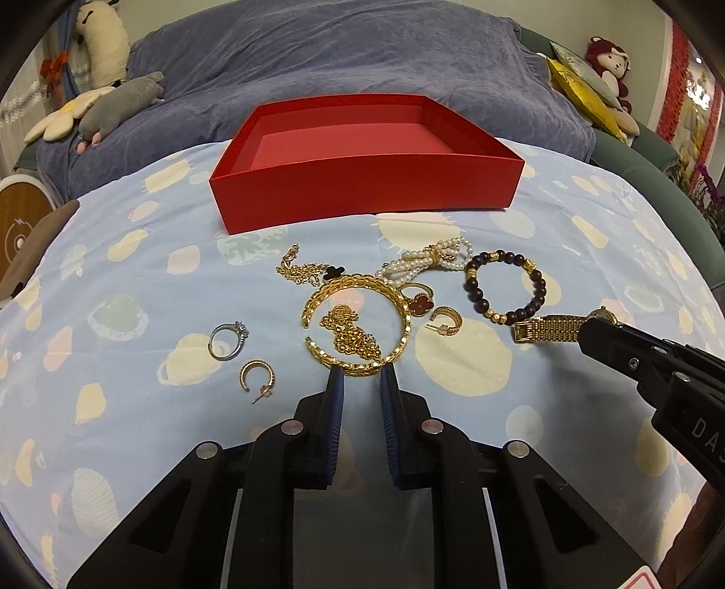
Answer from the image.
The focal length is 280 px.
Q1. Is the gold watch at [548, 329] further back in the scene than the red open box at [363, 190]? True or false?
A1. False.

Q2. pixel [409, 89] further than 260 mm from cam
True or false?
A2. True.

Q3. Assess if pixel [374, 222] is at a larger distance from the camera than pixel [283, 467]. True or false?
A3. True.

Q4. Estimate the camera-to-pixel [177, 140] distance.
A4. 587 mm.

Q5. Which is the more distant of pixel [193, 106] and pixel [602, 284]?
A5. Pixel [193, 106].

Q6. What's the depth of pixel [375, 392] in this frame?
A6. 125 mm.

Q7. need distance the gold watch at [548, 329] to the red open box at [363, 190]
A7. 149 mm.

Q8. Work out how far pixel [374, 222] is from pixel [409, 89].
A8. 738 mm.

